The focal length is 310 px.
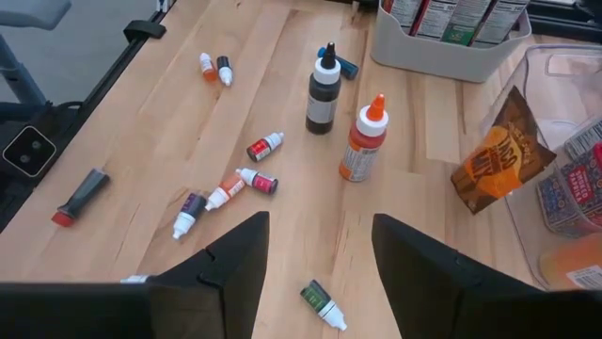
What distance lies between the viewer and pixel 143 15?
19.82 inches

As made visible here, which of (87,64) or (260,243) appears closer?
(260,243)

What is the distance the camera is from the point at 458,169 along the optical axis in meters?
0.36

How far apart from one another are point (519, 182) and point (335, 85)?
195mm

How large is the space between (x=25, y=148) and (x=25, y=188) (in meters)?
0.05

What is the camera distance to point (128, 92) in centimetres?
41.0

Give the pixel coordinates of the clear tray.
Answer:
(575, 70)

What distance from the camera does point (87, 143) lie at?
36.5 cm

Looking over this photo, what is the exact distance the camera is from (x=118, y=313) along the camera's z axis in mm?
34

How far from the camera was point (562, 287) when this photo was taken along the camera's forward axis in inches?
11.32

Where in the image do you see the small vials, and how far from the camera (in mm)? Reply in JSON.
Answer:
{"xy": [226, 192], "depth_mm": 322}

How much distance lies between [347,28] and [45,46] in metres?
1.76

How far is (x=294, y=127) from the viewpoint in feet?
1.28

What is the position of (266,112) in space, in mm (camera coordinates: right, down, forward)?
(-42, -77, 401)

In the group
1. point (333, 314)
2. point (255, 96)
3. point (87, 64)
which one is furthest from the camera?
point (87, 64)

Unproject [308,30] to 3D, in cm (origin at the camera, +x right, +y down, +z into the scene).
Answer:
(1.7, -22.9, 49.6)

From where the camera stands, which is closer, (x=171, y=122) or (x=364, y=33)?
(x=171, y=122)

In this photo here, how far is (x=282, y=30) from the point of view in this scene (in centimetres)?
49.3

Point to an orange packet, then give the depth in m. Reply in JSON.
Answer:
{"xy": [497, 162], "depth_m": 0.286}

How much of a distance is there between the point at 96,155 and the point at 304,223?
10.11 inches
